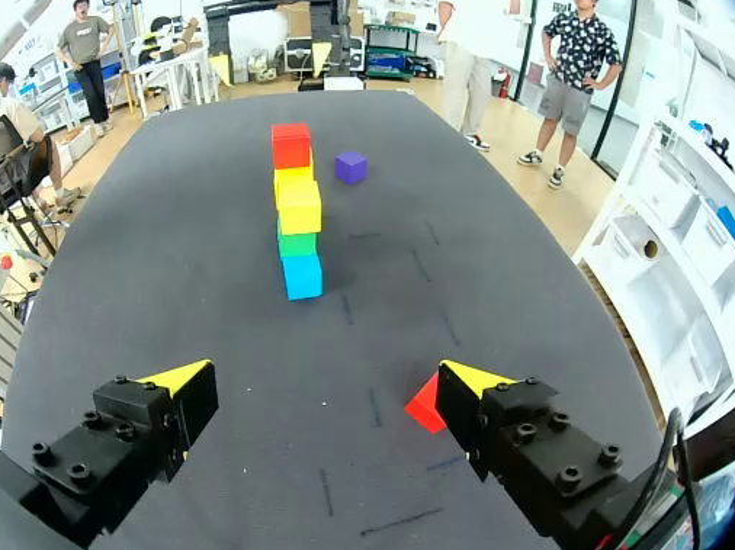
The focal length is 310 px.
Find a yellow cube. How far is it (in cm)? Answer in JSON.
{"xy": [301, 202], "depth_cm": 21.8}
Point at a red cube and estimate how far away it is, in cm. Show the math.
Position in the image: (291, 137)
Edges: (273, 146), (310, 146)
Size in the image = 310 - 273 = 37 px
Actual size ≈ 2.9 cm
Depth = focal length · actual size / size in the image = 310 · 2.9 / 37 = 24.3 cm
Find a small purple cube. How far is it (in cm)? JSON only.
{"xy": [349, 163], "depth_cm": 37.6}
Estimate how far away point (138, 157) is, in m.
0.48
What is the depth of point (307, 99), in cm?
64.9
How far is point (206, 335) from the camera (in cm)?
23.9
